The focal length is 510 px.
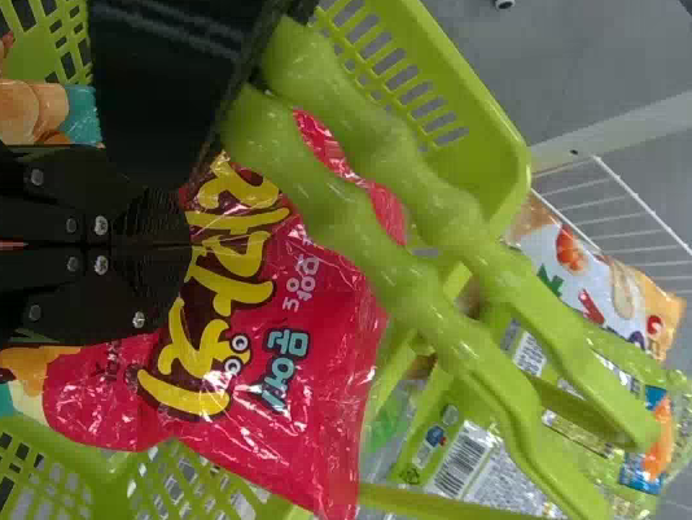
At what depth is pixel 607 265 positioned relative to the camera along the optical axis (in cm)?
40.5

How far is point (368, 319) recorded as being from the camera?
0.694 feet

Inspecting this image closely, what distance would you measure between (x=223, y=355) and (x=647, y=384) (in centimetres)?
29.5

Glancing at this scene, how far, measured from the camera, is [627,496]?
33.8cm

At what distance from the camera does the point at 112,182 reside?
13.2 cm

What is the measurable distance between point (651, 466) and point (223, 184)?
338 millimetres

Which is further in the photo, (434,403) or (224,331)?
(434,403)

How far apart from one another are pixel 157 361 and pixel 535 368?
0.222 metres

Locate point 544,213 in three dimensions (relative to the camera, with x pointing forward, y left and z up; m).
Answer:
(0.388, -0.153, 0.036)

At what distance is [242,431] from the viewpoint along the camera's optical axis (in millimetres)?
193

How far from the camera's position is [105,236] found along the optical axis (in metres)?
0.131

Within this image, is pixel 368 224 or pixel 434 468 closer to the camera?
pixel 368 224

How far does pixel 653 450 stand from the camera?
345 mm

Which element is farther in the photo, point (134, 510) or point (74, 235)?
point (134, 510)

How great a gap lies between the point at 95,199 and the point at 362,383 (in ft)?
0.410

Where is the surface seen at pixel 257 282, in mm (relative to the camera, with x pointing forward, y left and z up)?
(207, 35, -9)

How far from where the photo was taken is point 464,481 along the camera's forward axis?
30.6cm

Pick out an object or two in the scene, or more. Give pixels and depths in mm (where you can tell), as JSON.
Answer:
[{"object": "knobbly basket handle", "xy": [420, 285], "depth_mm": 94}, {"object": "green basket", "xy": [478, 129]}, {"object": "Jagalchi snack", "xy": [318, 454], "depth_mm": 197}]
